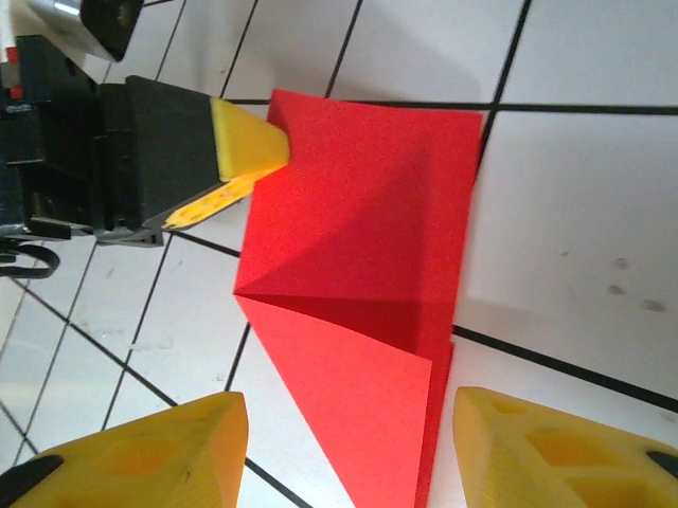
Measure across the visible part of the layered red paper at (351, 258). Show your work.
Physical size ≈ 16.4 cm
Edges: (326, 454), (371, 106)
Size in pixels = √((371 − 326)² + (454 − 106)²) = 351 px
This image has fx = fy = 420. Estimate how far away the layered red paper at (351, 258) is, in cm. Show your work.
Depth = focal length × physical size / size in pixels = 420 × 16.4 / 351 = 19.6 cm
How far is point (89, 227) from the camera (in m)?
0.168
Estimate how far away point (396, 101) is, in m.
0.216
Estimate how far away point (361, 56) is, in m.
0.236
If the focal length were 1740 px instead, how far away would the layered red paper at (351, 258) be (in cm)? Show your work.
Depth = focal length × physical size / size in pixels = 1740 × 16.4 / 351 = 81.3 cm
